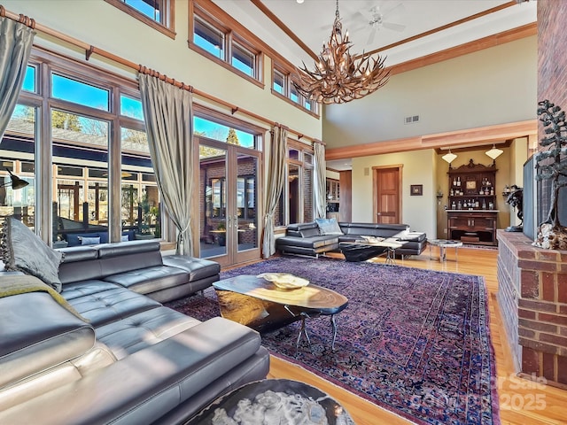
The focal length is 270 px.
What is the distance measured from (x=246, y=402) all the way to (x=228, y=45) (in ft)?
19.7

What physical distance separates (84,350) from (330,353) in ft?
5.68

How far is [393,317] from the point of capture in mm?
2785

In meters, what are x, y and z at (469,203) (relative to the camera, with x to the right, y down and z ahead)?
(5.84, -0.29, 8.58)

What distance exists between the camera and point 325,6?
509cm

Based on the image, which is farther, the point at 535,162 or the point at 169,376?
the point at 535,162

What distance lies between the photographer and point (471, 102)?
21.7 ft

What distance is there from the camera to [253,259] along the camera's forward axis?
582cm

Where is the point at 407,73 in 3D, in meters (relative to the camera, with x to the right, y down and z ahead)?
(3.39, -3.81, 7.44)

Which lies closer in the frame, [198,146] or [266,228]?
[198,146]

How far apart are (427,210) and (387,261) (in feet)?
12.4

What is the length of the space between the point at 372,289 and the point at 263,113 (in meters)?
4.39

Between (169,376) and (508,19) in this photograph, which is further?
(508,19)

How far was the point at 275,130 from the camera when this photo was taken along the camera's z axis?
6363 mm

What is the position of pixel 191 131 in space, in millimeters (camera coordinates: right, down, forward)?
(-1462, -1293, 4352)

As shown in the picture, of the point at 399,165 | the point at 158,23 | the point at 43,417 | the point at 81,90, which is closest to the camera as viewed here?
the point at 43,417

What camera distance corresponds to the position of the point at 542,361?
180cm

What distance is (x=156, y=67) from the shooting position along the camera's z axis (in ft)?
13.4

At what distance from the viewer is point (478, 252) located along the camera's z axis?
6.65 metres

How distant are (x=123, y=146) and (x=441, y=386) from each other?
435 cm

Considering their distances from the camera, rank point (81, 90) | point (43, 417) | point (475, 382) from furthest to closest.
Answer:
point (81, 90) > point (475, 382) > point (43, 417)

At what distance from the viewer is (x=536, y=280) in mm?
1843

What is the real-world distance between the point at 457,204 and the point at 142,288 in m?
9.30
